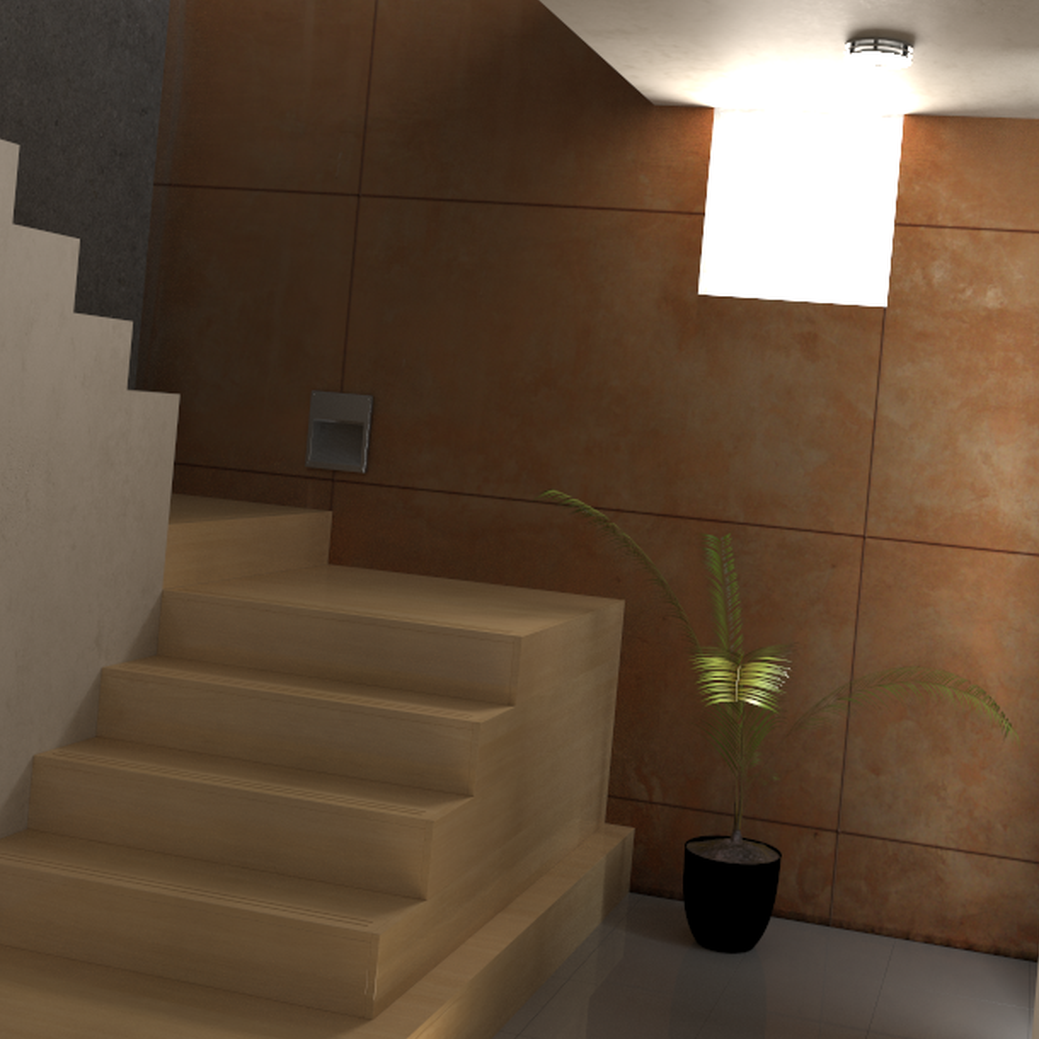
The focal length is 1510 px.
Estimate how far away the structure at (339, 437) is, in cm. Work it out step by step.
Edge pixels: (342, 393), (335, 470)
True size: about 26.6 cm
Size in pixels = sqrt((342 - 335)^2 + (470 - 393)^2) = 77 px
Distance from the camera = focal length * true size / size in pixels = 1510 * 26.6 / 77 = 521.6 cm
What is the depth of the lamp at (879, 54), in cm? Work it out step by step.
Edge pixels: (845, 49), (913, 55)
True size: about 17.5 cm
Size in pixels = sqrt((913 - 845)^2 + (55 - 49)^2) = 68 px
Distance from the camera = focal length * true size / size in pixels = 1510 * 17.5 / 68 = 388.6 cm
